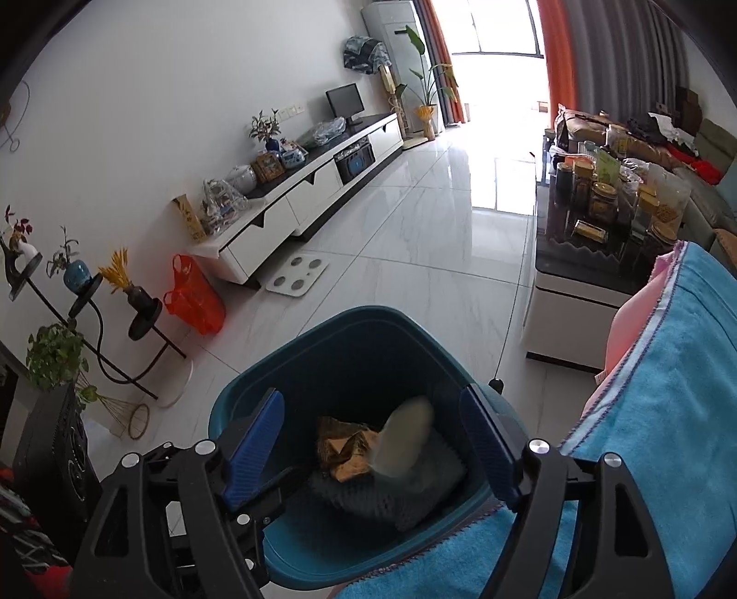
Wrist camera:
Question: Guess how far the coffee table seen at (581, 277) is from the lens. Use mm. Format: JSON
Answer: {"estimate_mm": 507}

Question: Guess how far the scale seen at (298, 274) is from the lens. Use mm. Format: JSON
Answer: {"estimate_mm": 1443}

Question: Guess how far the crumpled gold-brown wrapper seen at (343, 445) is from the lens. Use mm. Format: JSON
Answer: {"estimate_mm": 274}

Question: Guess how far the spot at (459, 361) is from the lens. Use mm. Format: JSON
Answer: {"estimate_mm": 911}

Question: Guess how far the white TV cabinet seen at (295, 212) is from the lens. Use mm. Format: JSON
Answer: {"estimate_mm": 1526}

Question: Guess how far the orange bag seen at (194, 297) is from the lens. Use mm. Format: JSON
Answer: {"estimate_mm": 1159}

